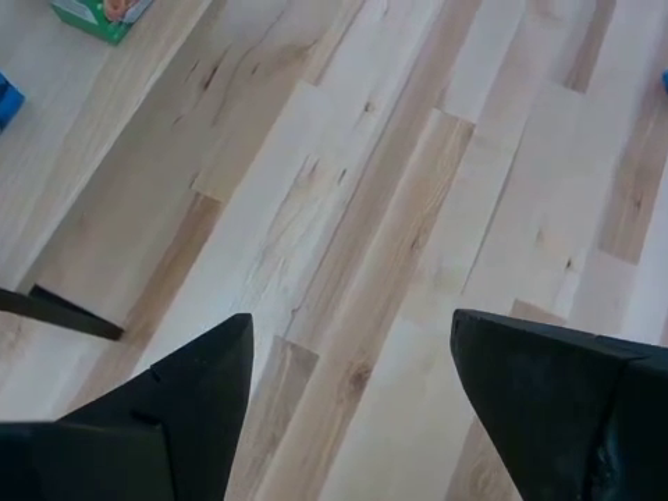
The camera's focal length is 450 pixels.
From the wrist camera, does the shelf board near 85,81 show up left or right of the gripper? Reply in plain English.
The side of the gripper that the shelf board near 85,81 is on is the left.
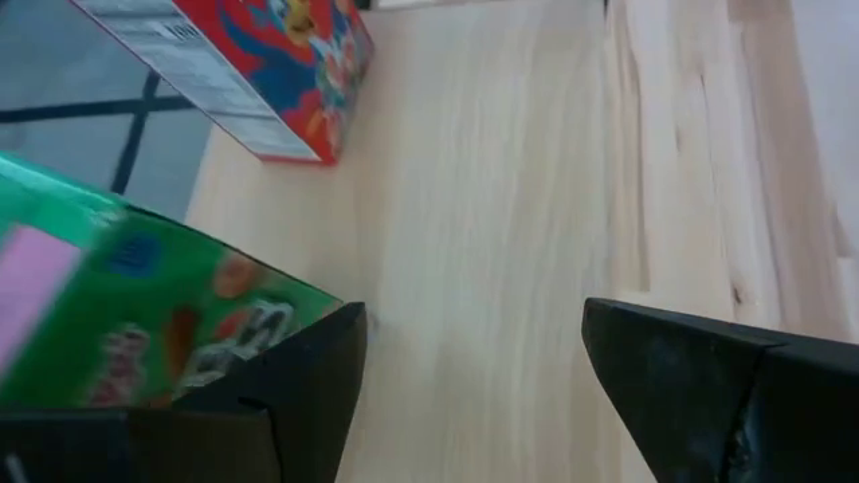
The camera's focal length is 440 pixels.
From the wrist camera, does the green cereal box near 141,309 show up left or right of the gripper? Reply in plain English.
The side of the gripper that the green cereal box near 141,309 is on is the left.
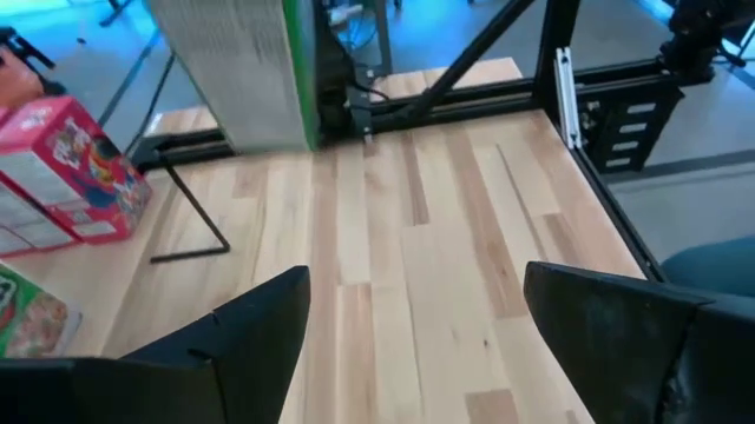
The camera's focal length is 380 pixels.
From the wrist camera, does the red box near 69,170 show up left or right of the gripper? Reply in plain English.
The side of the gripper that the red box near 69,170 is on is the left.
